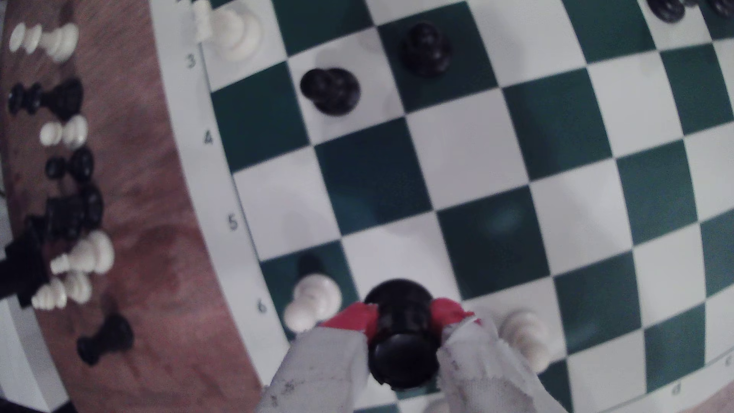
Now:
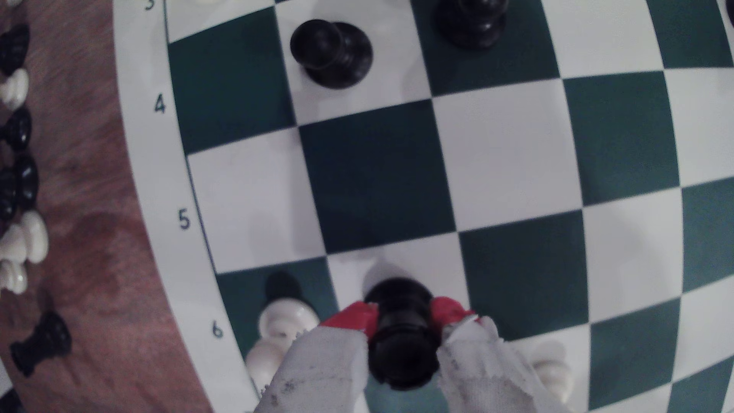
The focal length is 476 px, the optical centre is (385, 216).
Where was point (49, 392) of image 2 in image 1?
[108, 391]
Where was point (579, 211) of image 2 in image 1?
[527, 186]
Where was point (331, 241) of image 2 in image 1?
[344, 227]
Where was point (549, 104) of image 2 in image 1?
[494, 109]
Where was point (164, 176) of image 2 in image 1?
[215, 191]
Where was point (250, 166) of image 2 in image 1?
[280, 177]
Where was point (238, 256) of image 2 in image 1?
[276, 245]
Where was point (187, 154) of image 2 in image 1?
[232, 173]
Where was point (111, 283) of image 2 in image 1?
[172, 281]
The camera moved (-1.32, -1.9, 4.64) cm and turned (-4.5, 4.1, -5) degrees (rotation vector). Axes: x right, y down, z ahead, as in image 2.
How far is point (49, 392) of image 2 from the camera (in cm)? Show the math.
In image 1: (108, 391)
Lens distortion: too large to triangulate
Estimated depth ≈ 16.1 cm
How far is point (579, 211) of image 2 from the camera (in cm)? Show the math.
In image 1: (527, 186)
Lens distortion: too large to triangulate
Estimated depth ≈ 12.4 cm
